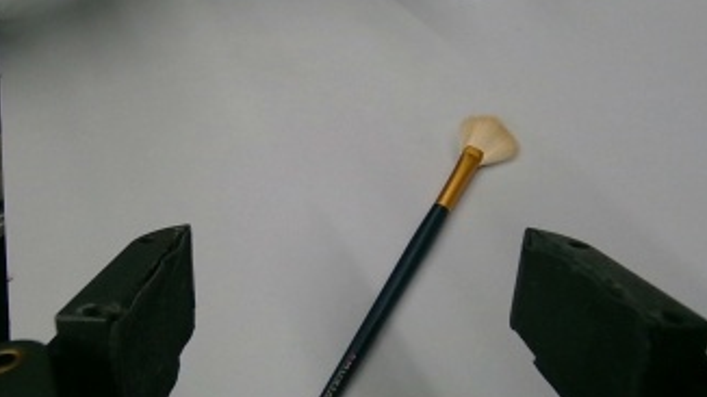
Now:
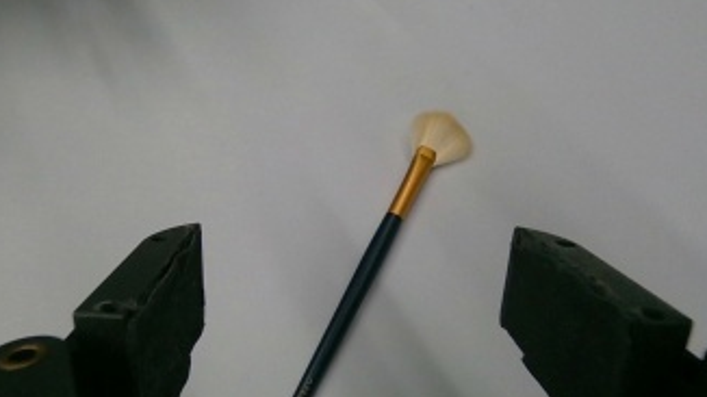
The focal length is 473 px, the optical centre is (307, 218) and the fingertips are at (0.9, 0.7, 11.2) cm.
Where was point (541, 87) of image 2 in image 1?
[588, 97]
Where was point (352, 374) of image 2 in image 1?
[382, 370]
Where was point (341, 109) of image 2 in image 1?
[391, 114]
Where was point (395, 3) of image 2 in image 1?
[445, 26]
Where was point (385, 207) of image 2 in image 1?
[432, 201]
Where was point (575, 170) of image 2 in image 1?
[622, 172]
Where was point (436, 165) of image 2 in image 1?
[483, 165]
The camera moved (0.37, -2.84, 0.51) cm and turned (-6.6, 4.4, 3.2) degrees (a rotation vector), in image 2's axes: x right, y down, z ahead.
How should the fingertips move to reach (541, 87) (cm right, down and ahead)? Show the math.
Match in image 1: (588, 97)
Lens distortion: small
Corrected for the turn = (588, 97) rotated by (6.6, -4.4, -3.2) degrees = (542, 29)
Disparity in y = 29 − 87 = -58 px
Pixels from centre = 29 − 218 = -189 px
Depth = (focal length × move down − pixels from centre × move ahead) ÷ disparity = (473 × (-2.84) − (-189) × 0.51) ÷ (-58) = (-1343.32 − (-96.39)) ÷ (-58) = -1246.93 ÷ (-58) = 21.5 cm
Right of the camera = (x − centre x) × depth ÷ focal length = (541 − 307) × 21.5 ÷ 473 = 10.6 cm
Down from the camera = (y − centre y) × depth ÷ focal length = (87 − 218) × 21.5 ÷ 473 = -6.0 cm
Offset = (right, down, depth) − fingertips = (10.6, -6.0, 21.5) − (0.9, 0.7, 11.2) = (9.7, -6.7, 10.3) cm
Would closing now pinch that exact spot? no
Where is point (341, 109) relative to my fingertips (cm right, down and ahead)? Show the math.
Match in image 1: (391, 114)
Lens distortion: small
Corrected for the turn = (391, 114) rotated by (6.6, -4.4, -3.2) degrees = (349, 53)
Disparity in y = 53 − 109 = -56 px
Pixels from centre = 53 − 218 = -165 px
Depth = (focal length × move down − pixels from centre × move ahead) ÷ disparity = (473 × (-2.84) − (-165) × 0.51) ÷ (-56) = (-1343.32 − (-84.15)) ÷ (-56) = -1259.17 ÷ (-56) = 22.5 cm
Right of the camera = (x − centre x) × depth ÷ focal length = (341 − 307) × 22.5 ÷ 473 = 1.6 cm
Down from the camera = (y − centre y) × depth ÷ focal length = (109 − 218) × 22.5 ÷ 473 = -5.2 cm
Offset = (right, down, depth) − fingertips = (1.6, -5.2, 22.5) − (0.9, 0.7, 11.2) = (0.7, -5.9, 11.3) cm
Would closing now pinch that exact spot? no
